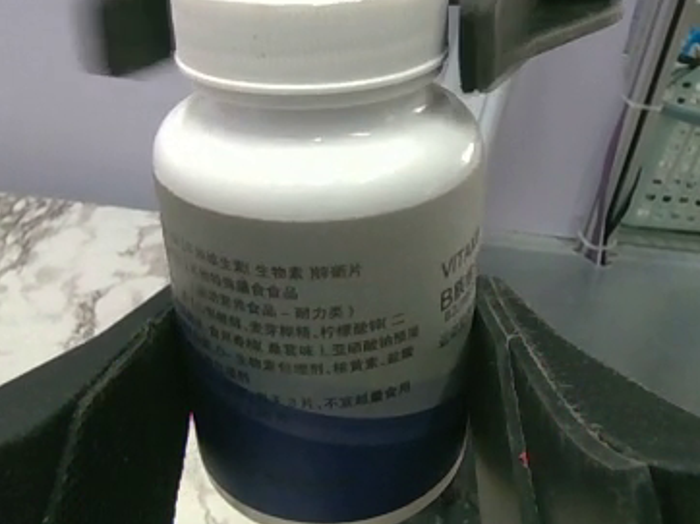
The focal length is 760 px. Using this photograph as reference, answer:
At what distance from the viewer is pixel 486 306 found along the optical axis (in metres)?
0.125

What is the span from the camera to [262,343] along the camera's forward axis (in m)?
0.110

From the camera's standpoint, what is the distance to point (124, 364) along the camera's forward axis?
0.101 m

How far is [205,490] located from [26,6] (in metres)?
0.506

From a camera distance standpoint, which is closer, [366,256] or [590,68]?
[366,256]

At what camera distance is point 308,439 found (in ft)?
0.380

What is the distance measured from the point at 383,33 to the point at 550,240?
79.9cm

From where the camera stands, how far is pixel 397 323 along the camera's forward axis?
0.109 meters

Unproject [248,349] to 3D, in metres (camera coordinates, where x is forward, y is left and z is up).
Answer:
(0.111, 0.015, -0.012)

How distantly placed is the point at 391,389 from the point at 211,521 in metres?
0.406

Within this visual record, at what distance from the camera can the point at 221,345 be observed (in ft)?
0.375

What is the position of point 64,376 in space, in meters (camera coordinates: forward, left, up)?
(0.097, 0.035, -0.014)

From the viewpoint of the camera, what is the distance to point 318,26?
8.8cm

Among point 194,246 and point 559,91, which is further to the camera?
point 559,91

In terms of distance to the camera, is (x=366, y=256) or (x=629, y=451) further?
(x=366, y=256)

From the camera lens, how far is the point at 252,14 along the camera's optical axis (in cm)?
8.8

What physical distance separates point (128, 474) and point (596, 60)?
756 mm

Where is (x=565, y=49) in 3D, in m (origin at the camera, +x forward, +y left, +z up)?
(0.755, -0.221, 0.218)

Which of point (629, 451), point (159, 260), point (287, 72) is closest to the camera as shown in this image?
point (629, 451)

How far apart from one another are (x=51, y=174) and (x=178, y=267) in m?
0.770

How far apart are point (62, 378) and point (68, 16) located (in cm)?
72.4

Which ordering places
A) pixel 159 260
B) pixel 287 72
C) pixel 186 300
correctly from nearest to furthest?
pixel 287 72 → pixel 186 300 → pixel 159 260

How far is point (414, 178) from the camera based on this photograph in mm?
100
